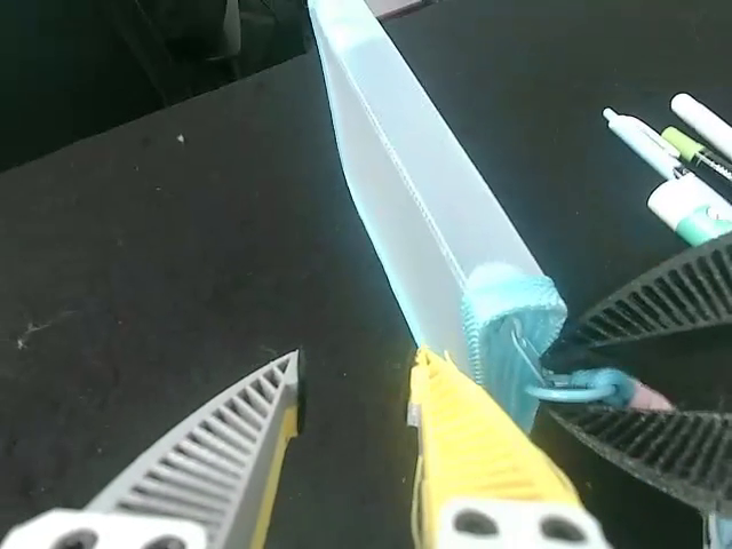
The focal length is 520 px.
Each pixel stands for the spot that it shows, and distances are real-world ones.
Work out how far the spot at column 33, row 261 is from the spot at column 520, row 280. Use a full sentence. Taking depth into account, the spot at column 33, row 261 and the spot at column 520, row 280 are 0.376 metres apart.
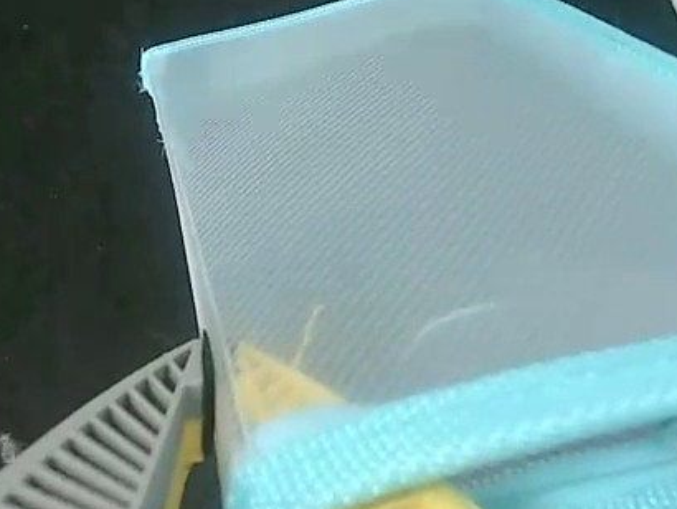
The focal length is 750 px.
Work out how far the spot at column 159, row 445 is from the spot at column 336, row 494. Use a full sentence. Taking depth into account, the spot at column 159, row 445 and the spot at column 336, row 494 are 0.026 metres apart.
